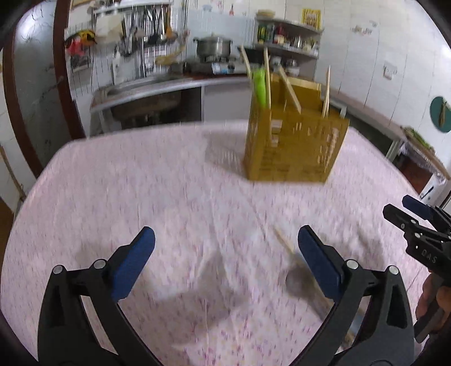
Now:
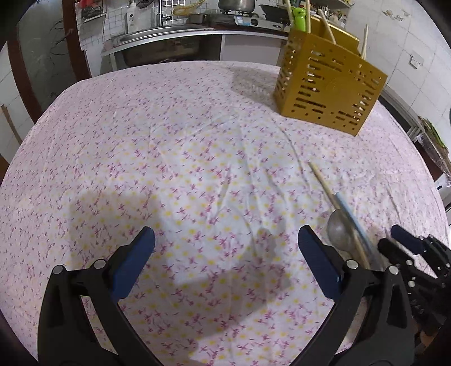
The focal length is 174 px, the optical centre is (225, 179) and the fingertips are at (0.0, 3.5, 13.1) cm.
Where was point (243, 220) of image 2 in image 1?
[214, 284]
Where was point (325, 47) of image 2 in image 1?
[282, 113]
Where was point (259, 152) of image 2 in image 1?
[227, 226]
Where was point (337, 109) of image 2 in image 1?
[301, 164]
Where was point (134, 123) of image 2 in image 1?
[125, 202]
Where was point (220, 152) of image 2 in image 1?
[195, 229]
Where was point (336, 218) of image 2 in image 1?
[296, 272]
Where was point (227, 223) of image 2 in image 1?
[202, 286]
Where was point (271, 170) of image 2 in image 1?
[236, 240]
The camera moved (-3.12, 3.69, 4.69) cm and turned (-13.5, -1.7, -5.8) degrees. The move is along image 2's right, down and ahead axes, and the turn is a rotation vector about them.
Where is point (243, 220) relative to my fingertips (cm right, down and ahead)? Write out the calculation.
Same point in image 1: (214, 284)
Lens distortion: too large to triangulate
Estimated depth ≈ 14.2 cm
Right of the camera ≈ 1.5 cm
Down from the camera ≈ 3.5 cm
Offset = (right, down, depth) - fingertips = (1.5, 3.5, 14.2) - (0.0, 3.5, 13.1) = (1.5, 0.0, 1.1) cm
Would the fingertips close on that exact spot? maybe
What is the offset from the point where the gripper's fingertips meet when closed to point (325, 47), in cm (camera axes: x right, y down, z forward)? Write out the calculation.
Same point in image 1: (282, 113)
Lens distortion: too large to triangulate
Estimated depth ≈ 13.8 cm
Right of the camera ≈ 12.2 cm
Down from the camera ≈ -16.1 cm
Offset = (right, down, depth) - fingertips = (12.2, -16.1, 13.8) - (0.0, 3.5, 13.1) = (12.2, -19.6, 0.7) cm
Would the fingertips close on that exact spot? no
